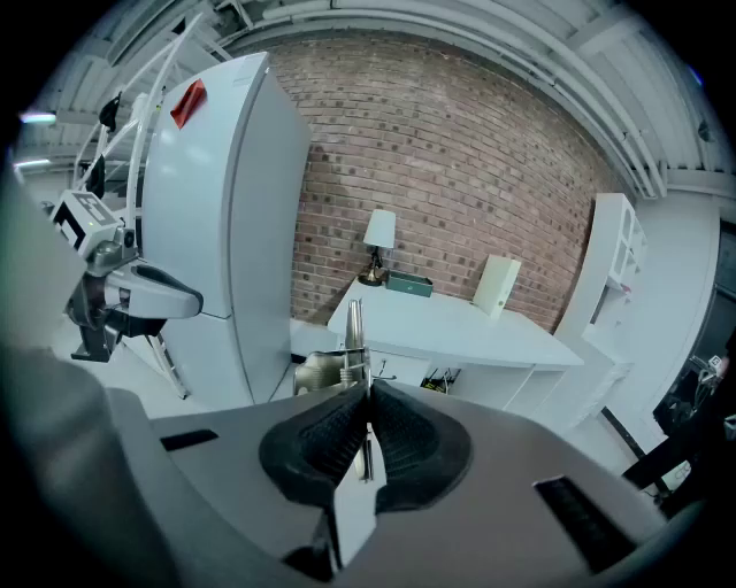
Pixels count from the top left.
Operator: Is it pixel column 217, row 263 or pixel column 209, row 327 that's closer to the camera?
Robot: pixel column 217, row 263
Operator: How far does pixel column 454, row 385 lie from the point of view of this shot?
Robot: approximately 110.8 centimeters
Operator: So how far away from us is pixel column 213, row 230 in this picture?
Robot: approximately 36.3 centimeters
